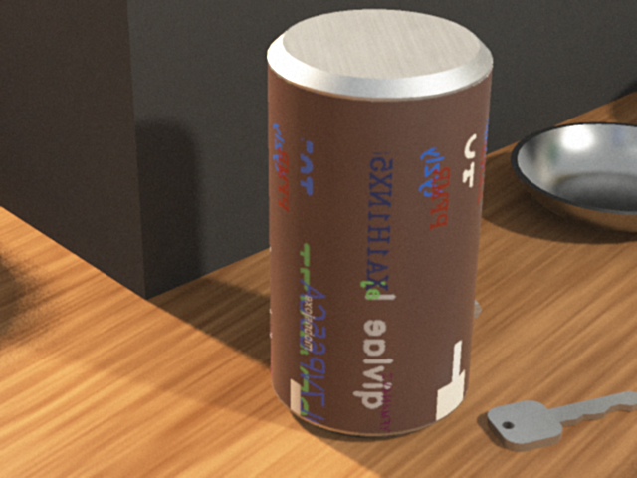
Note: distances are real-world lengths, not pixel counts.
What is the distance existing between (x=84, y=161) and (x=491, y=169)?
193mm

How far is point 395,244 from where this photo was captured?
387 millimetres

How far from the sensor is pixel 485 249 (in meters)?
0.535

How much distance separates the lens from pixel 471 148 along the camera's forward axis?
38.6 centimetres

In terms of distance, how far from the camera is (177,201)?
0.491 metres

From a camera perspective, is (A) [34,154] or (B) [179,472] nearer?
(B) [179,472]

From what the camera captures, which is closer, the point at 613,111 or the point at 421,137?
the point at 421,137

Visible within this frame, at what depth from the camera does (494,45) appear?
23.13 inches

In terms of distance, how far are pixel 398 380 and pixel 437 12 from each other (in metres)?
0.200

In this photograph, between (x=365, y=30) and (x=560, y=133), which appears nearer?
(x=365, y=30)

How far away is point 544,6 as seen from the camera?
0.603 metres

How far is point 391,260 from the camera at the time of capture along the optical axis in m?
0.389

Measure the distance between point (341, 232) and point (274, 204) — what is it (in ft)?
0.093

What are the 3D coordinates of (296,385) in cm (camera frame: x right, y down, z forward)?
(-0.7, 4.6, 42.3)

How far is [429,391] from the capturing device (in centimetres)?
41.7

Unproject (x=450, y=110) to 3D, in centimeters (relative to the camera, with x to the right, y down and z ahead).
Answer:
(3.7, -3.6, 37.3)

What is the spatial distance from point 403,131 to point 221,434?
12.0 cm
